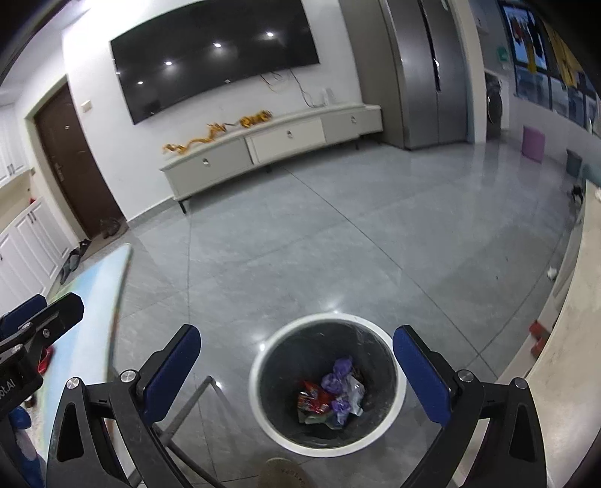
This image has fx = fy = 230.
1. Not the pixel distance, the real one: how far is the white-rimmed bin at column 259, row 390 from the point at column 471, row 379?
344 mm
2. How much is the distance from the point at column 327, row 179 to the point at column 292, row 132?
487 mm
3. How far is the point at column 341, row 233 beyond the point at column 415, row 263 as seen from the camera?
221 mm
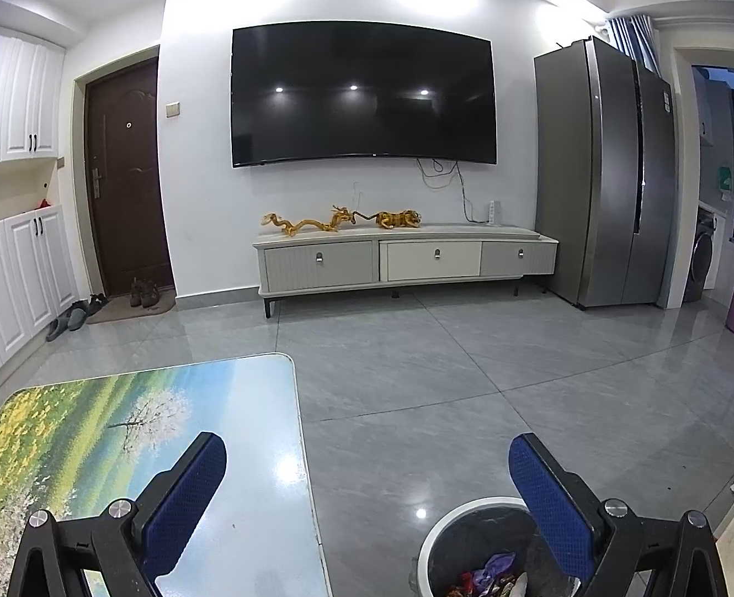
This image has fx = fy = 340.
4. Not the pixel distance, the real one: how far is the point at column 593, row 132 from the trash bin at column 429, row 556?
2118 mm
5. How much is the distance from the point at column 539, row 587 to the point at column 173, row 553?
595 mm
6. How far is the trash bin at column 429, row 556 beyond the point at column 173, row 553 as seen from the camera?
284 mm
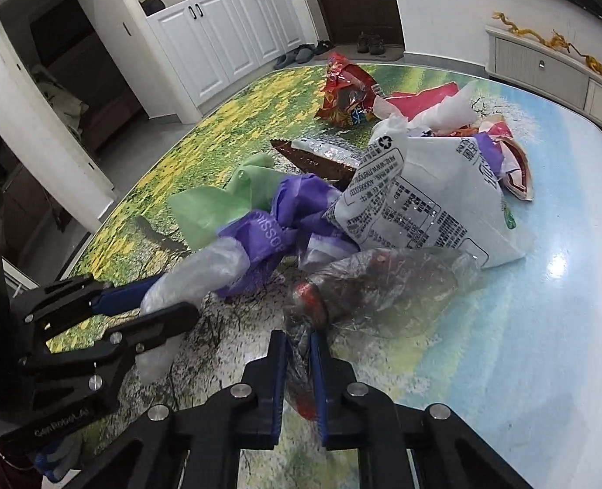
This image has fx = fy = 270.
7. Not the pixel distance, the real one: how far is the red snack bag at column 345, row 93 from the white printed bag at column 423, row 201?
136 mm
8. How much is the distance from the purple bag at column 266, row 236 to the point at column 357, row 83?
163 mm
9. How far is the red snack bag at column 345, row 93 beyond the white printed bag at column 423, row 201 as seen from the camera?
83 mm
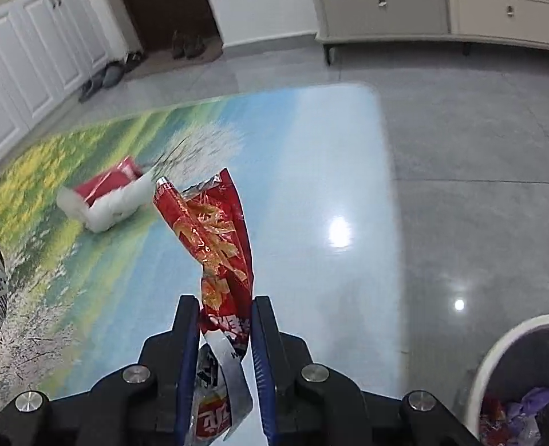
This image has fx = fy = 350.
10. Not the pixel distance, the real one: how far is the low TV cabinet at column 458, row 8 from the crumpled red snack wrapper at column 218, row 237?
1689 mm
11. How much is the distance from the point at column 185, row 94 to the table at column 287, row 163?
1602 mm
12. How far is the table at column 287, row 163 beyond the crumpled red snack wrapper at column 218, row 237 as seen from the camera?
167 mm
